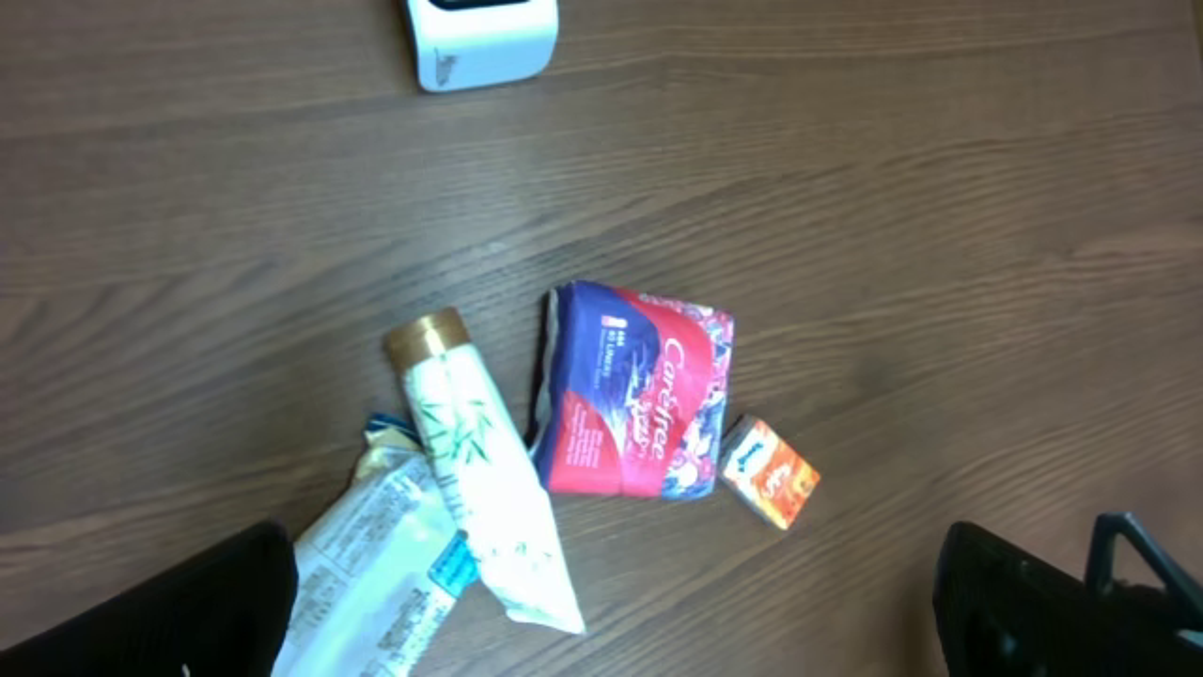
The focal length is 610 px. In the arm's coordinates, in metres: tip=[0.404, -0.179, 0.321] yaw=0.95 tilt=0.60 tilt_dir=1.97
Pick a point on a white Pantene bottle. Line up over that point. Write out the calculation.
White Pantene bottle: pixel (495, 497)
Spot straight below the gripper: (440, 414)
Gap right in the image ≈ 0.032 m
Gap up in the image ≈ -0.050 m
Image right, in the arm's axes = (cos(yaw), sin(yaw)) = (cos(0.95), sin(0.95)) = (0.582, 0.813)
Image up, in the arm's axes = (-sin(yaw), cos(yaw)) = (-0.813, 0.582)
Move = gap right × image right + gap up × image up = 0.032 × (0.582, 0.813) + (-0.050) × (-0.813, 0.582) = (0.059, -0.003) m
Goal = tip + move = (0.404, -0.179) + (0.059, -0.003) = (0.463, -0.182) m
Distance to move = √(0.059² + (-0.003)²) = 0.059 m
Lined up before the move (within 0.02 m)? 0.059 ≥ 0.02, so no
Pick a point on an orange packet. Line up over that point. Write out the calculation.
Orange packet: pixel (771, 476)
Spot straight below the gripper: (440, 414)
Gap right in the image ≈ 0.243 m
Gap up in the image ≈ -0.051 m
Image right, in the arm's axes = (cos(yaw), sin(yaw)) = (cos(0.95), sin(0.95)) = (0.582, 0.813)
Image up, in the arm's axes = (-sin(yaw), cos(yaw)) = (-0.813, 0.582)
Move = gap right × image right + gap up × image up = 0.243 × (0.582, 0.813) + (-0.051) × (-0.813, 0.582) = (0.183, 0.168) m
Goal = tip + move = (0.404, -0.179) + (0.183, 0.168) = (0.587, -0.011) m
Distance to move = √(0.183² + 0.168²) = 0.248 m
Lined up before the move (within 0.02 m)? 0.248 ≥ 0.02, so no
